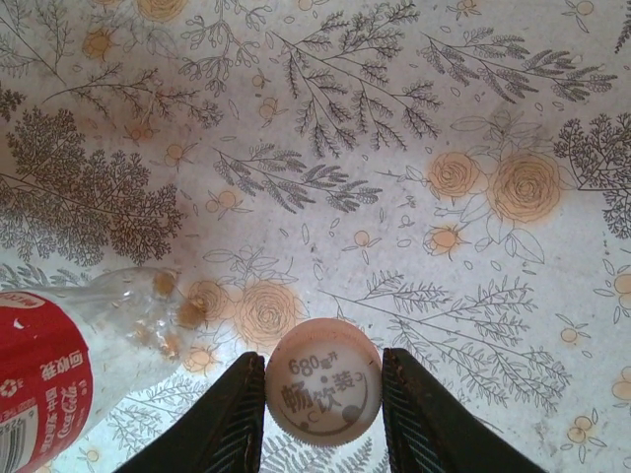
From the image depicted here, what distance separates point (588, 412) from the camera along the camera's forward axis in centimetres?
21.9

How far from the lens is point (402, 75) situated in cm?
22.8

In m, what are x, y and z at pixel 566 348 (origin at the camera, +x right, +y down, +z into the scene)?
(0.144, 0.063, 0.220)

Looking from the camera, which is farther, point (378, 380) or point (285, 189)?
point (285, 189)

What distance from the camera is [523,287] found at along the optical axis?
0.22 m

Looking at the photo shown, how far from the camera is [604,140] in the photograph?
0.21m

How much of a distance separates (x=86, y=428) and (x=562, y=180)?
0.869 feet

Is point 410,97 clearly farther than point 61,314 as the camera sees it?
Yes

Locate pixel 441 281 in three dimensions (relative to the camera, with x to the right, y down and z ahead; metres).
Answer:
(0.074, 0.025, 0.228)

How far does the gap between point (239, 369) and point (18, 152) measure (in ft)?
0.93

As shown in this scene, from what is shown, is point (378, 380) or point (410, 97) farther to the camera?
point (410, 97)

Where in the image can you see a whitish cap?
(322, 386)

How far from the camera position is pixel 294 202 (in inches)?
9.42

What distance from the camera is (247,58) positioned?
0.789 ft

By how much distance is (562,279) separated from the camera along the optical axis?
219 mm

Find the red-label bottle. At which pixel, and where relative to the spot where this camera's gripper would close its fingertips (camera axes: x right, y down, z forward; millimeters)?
[59,374], offset (-95, 17, 41)

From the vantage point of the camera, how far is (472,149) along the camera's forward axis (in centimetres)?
22.3

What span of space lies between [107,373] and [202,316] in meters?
0.09

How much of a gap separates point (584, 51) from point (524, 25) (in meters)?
0.04
